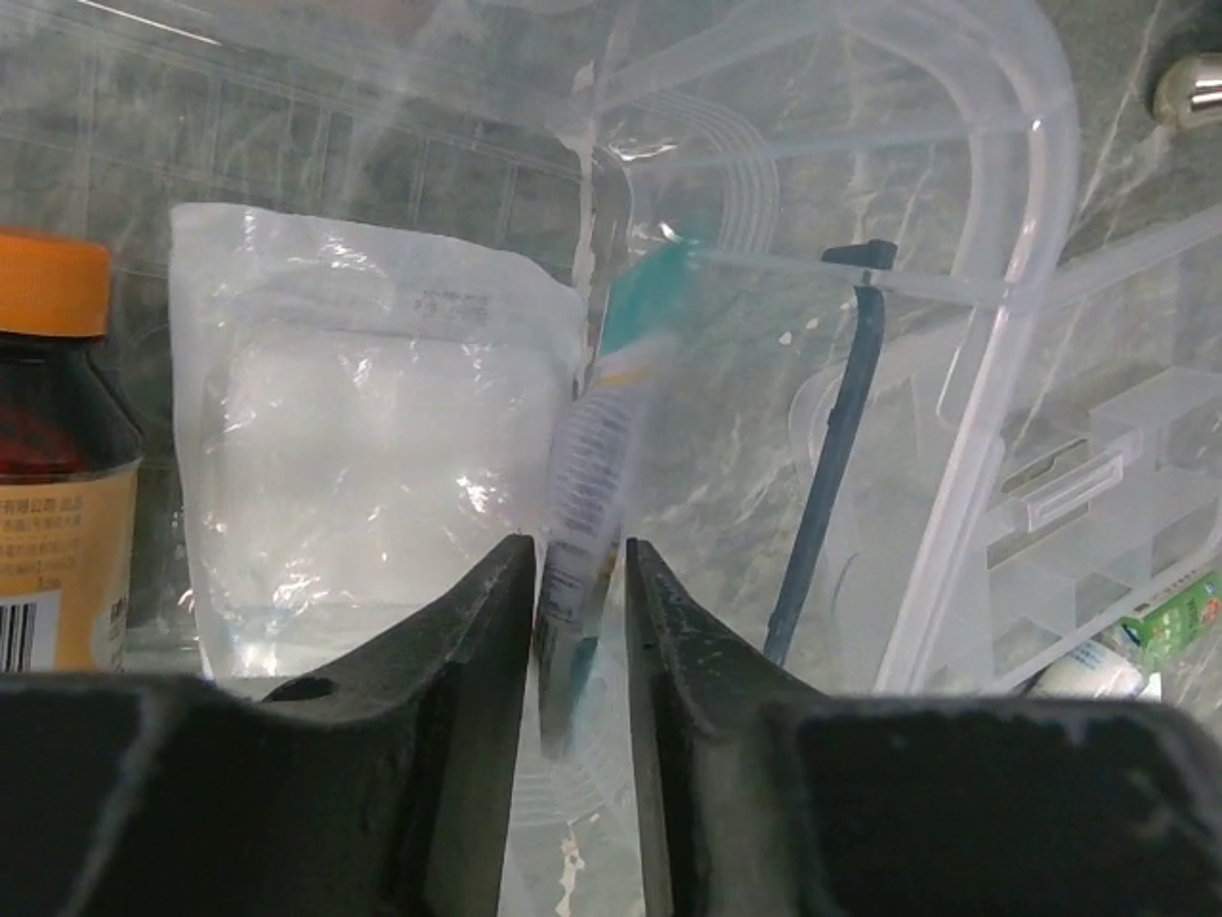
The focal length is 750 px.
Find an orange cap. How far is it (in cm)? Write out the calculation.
Location: (52, 277)
Opposite edges: (54, 235), (54, 335)
Size in the image = 335 - 235 = 100 px
Actual size ≈ 1.7 cm
Distance from the camera = focal length × actual size / size in the image = 750 × 1.7 / 100 = 12.8 cm
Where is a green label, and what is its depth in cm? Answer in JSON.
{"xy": [1165, 629], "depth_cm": 34.5}
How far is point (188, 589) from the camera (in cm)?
18.3
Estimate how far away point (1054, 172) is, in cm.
26.0
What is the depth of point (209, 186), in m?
0.161
